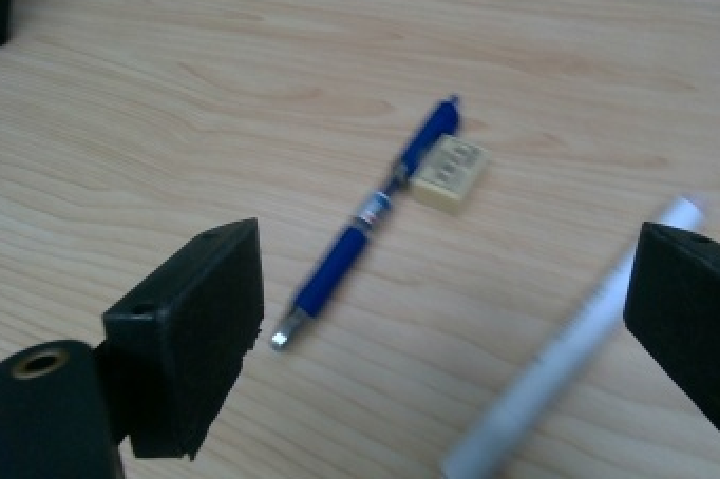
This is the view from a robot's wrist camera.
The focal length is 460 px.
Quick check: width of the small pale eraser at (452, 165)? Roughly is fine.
24 millimetres
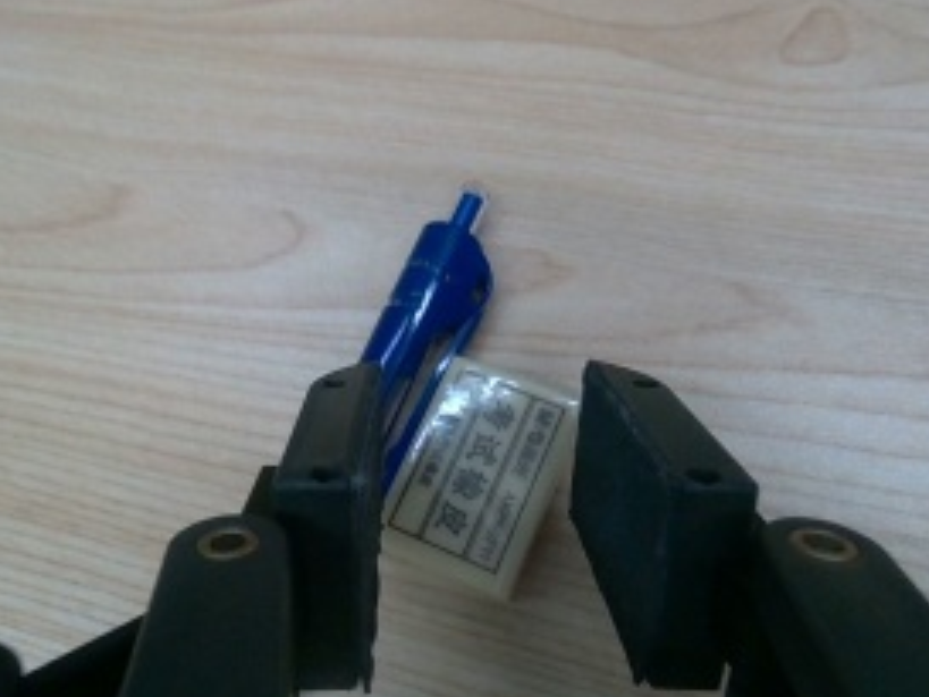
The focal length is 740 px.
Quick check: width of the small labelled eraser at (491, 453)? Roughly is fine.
22 millimetres
